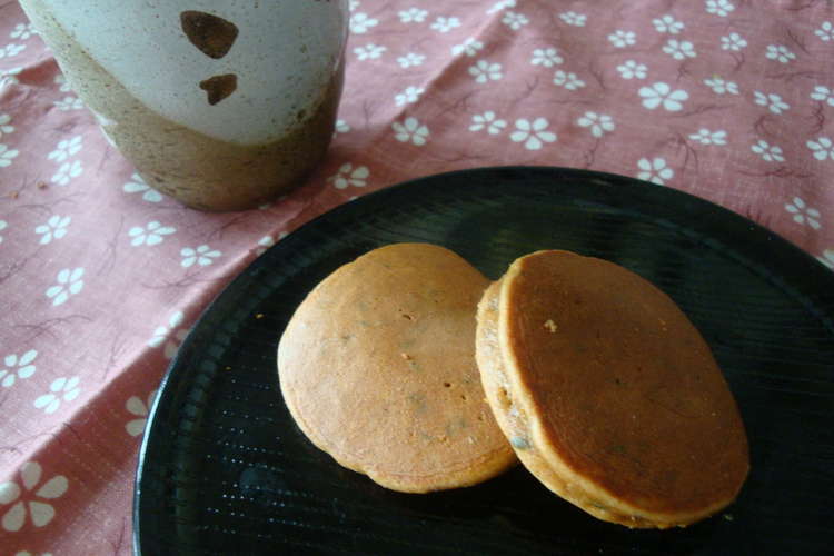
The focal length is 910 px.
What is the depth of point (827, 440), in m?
0.256
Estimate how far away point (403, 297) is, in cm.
27.3
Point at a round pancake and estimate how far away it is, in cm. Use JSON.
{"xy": [608, 391], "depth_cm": 23.8}
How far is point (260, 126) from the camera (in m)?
0.308
